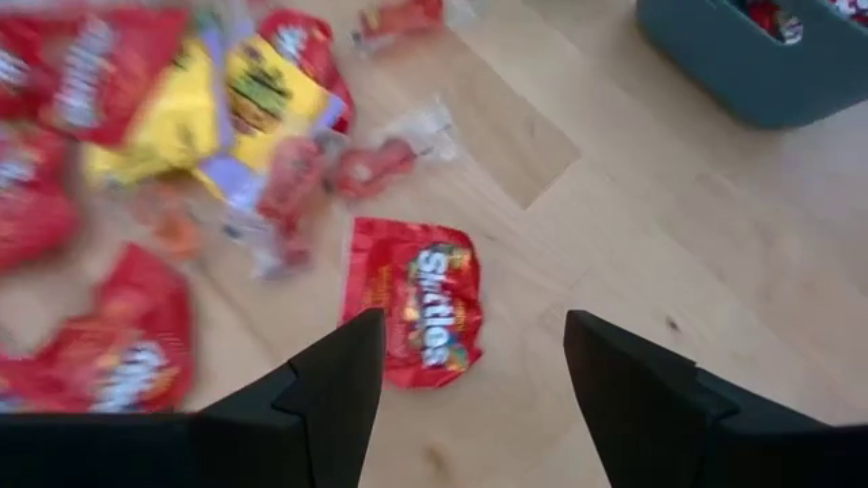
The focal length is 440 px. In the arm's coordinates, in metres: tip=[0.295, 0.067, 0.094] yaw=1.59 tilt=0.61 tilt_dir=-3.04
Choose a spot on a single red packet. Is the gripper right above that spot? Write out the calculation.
Single red packet: pixel (417, 319)
Spot straight below the gripper: (468, 338)
Error right in the picture: about -0.024 m
Error up in the picture: about 0.008 m
Picture right, in the arm's axes = (cos(yaw), sin(yaw)) = (cos(1.59), sin(1.59)) = (-0.019, 1.000)
Picture up, in the arm's axes = (-sin(yaw), cos(yaw)) = (-1.000, -0.019)
Move = error right * picture right + error up * picture up = -0.024 * (-0.019, 1.000) + 0.008 * (-1.000, -0.019) = (-0.008, -0.024) m
Target = tip + move = (0.295, 0.067) + (-0.008, -0.024) = (0.287, 0.043) m
Length of the move = sqrt((-0.008)^2 + (-0.024)^2) = 0.025 m
Lined up (within 0.02 m)? 0.025 >= 0.02, so no
